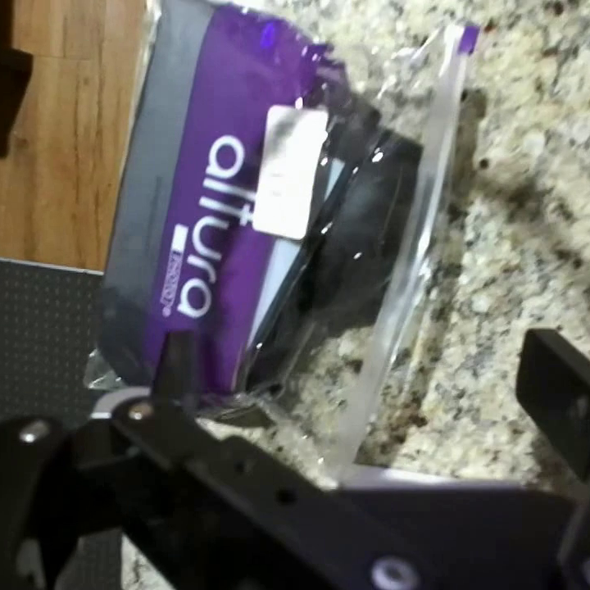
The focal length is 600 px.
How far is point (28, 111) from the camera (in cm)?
121.8
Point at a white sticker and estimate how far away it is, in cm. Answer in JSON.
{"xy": [296, 125], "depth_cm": 24.1}
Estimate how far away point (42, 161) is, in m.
1.233
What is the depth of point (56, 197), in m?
1.245
